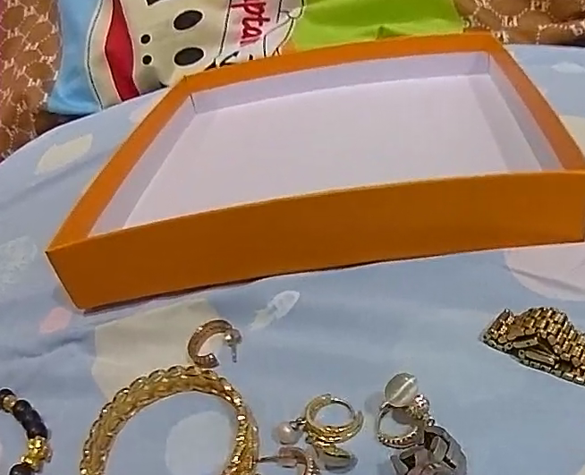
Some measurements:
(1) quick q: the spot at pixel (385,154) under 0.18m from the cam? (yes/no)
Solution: no
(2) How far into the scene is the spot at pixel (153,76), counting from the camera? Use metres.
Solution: 0.502m
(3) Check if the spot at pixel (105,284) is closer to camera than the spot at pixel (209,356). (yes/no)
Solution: no
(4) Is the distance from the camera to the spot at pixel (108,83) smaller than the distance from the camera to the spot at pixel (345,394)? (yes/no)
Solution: no
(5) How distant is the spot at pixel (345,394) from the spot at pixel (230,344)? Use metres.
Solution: 0.047m
